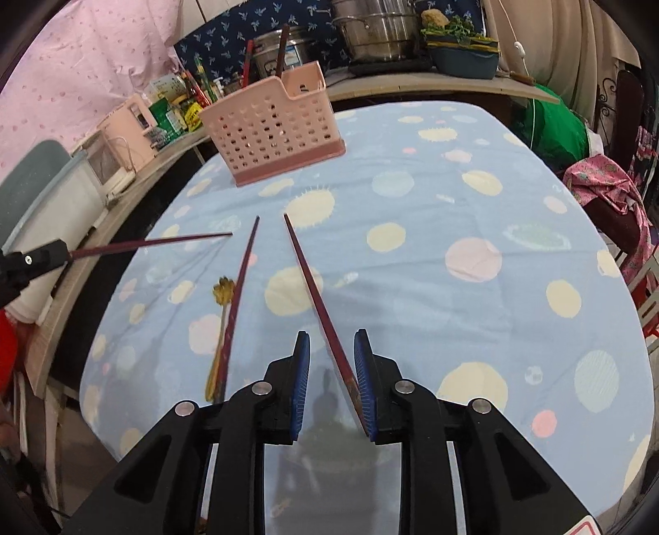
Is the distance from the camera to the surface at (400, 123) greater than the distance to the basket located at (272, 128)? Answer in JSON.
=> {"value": true}
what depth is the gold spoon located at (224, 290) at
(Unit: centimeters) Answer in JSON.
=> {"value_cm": 22.9}
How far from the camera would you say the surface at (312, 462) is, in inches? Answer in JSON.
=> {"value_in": 5.0}
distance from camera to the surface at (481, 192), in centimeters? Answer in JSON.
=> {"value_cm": 22.3}
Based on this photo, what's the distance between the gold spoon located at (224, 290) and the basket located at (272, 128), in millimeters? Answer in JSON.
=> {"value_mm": 233}
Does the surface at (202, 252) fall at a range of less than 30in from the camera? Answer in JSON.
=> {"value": true}
